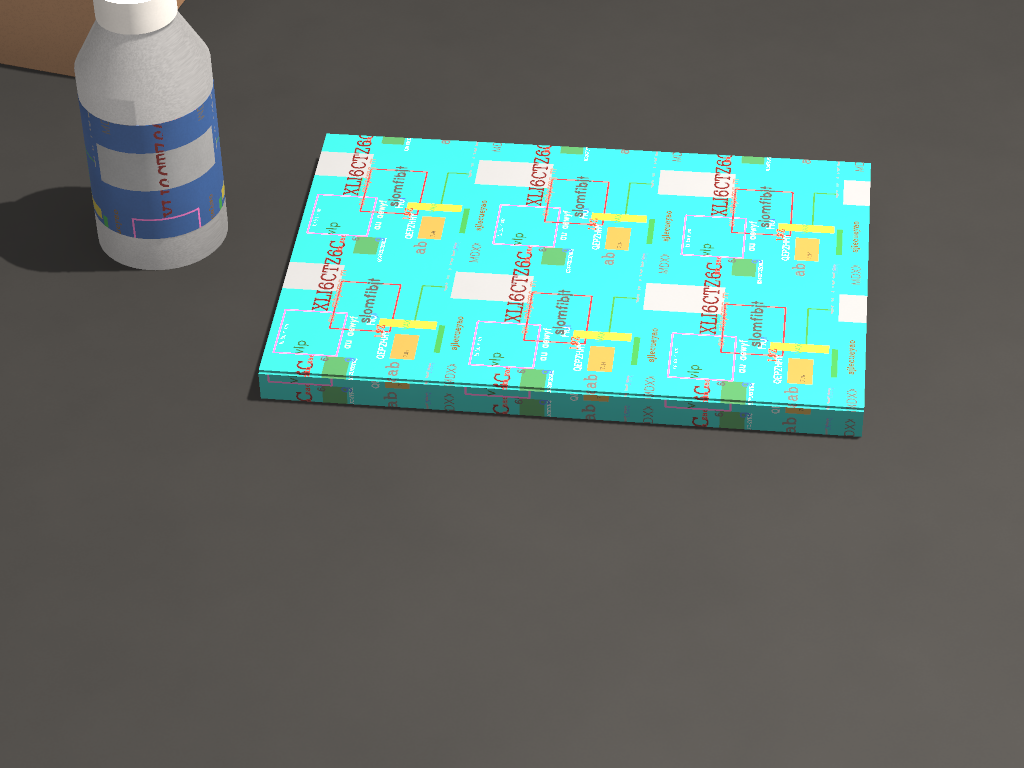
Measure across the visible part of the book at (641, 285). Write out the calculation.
True size: about 21.6 cm
Opposite edges: (289, 263), (866, 300)
Size in the image = sqrt((866 - 289)^2 + (300 - 263)^2) = 578 px
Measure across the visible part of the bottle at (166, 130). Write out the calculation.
True size: about 5.0 cm
Opposite edges: (84, 140), (217, 124)
Size in the image = sqrt((217 - 84)^2 + (140 - 124)^2) = 134 px
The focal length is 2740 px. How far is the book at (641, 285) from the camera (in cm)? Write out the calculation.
Depth = focal length * true size / size in the image = 2740 * 21.6 / 578 = 102.4 cm
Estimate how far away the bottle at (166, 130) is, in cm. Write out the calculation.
Depth = focal length * true size / size in the image = 2740 * 5.0 / 134 = 102.2 cm
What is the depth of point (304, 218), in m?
1.051
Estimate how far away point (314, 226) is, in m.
1.047
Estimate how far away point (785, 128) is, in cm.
111.3
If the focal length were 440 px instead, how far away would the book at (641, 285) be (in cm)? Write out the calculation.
Depth = focal length * true size / size in the image = 440 * 21.6 / 578 = 16.4 cm
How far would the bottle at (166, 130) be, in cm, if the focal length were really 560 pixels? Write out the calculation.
Depth = focal length * true size / size in the image = 560 * 5.0 / 134 = 20.9 cm
